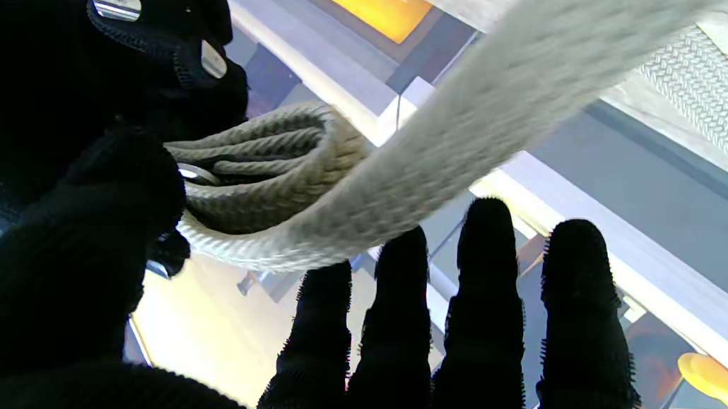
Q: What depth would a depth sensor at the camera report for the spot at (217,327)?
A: About 53.8 centimeters.
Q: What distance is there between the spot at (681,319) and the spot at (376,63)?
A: It comes to 42.6 centimeters.
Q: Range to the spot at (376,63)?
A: Estimated at 50.5 centimeters.
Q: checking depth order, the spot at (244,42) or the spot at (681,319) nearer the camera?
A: Should be the spot at (681,319).
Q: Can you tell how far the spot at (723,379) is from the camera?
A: Maybe 29.4 centimeters.
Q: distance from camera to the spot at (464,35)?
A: I'd estimate 46.1 centimeters.
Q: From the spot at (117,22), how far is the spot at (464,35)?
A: Around 41.5 centimeters, point to point.
